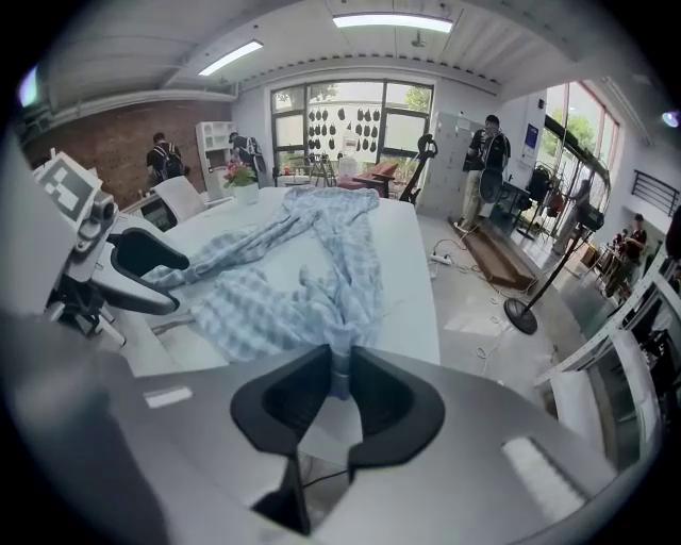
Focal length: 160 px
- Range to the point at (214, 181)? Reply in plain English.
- From the lens, the point at (214, 181) is about 2.696 meters away.
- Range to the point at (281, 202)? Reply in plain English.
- From the lens, the point at (281, 202) is about 0.485 meters away.
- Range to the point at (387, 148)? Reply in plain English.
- From the lens, the point at (387, 148) is about 2.848 meters away.
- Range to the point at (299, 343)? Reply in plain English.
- From the lens, the point at (299, 343) is about 0.116 meters away.
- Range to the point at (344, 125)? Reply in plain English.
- From the lens, the point at (344, 125) is about 2.756 meters away.
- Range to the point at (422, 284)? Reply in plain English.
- From the lens, the point at (422, 284) is about 0.222 meters away.
